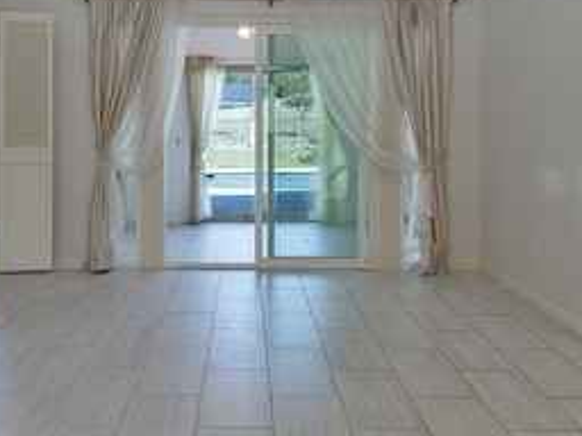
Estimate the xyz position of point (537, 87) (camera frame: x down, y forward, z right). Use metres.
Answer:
(-0.87, 5.00, 1.62)

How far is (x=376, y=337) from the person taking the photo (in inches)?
177

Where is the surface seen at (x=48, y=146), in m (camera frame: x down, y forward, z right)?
(-0.57, 5.85, -1.94)

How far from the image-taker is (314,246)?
6.45 meters

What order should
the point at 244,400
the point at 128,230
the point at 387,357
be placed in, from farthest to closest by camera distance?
1. the point at 128,230
2. the point at 387,357
3. the point at 244,400

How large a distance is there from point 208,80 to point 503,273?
15.5 feet

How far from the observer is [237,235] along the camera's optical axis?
8349mm

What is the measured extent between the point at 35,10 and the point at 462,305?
401 centimetres

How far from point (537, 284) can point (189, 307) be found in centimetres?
231

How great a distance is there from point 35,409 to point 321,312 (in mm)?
2207

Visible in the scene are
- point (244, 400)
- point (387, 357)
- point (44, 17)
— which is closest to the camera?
point (244, 400)

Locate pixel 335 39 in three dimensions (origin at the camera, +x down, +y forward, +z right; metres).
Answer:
(-1.47, 6.05, 0.36)

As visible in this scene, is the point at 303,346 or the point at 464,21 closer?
the point at 303,346

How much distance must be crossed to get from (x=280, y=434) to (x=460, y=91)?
12.9 feet

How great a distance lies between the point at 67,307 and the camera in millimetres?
5007

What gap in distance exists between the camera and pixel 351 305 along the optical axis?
5225 millimetres

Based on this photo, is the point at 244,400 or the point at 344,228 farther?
the point at 344,228

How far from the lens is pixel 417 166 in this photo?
6.18 metres

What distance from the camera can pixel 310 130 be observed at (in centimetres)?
630

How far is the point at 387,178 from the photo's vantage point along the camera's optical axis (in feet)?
20.7

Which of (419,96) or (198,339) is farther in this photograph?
(419,96)

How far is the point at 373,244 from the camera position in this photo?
6.41 meters

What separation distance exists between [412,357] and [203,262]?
2.77 meters
